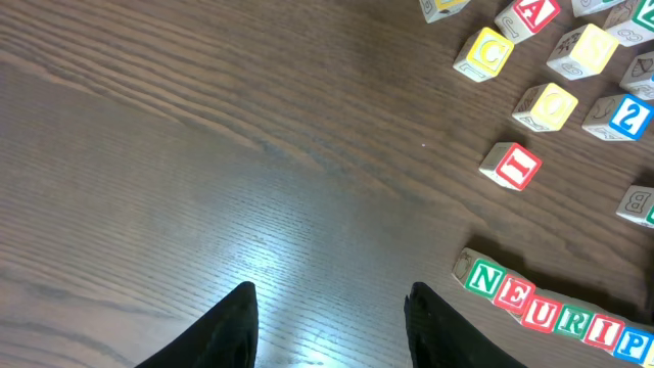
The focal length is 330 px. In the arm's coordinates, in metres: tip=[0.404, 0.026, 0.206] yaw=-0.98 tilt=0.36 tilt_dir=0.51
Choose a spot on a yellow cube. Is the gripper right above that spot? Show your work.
Yellow cube: at (546, 106)
Going straight down, the gripper lands at: (321, 198)
Gap right in the image ≈ 0.183 m
Gap up in the image ≈ 0.081 m
Image right, in the arm's axes = (cos(yaw), sin(yaw)) = (cos(-0.98), sin(-0.98)) = (0.557, -0.830)
Image up, in the arm's axes = (-sin(yaw), cos(yaw)) = (0.830, 0.557)
Move = gap right × image right + gap up × image up = 0.183 × (0.557, -0.830) + 0.081 × (0.830, 0.557) = (0.169, -0.107) m
Target = tip + move = (0.404, 0.026) + (0.169, -0.107) = (0.573, -0.081) m
Length of the move = √(0.169² + (-0.107)²) = 0.200 m
Lined up (within 0.02 m)? 0.200 ≥ 0.02, so no
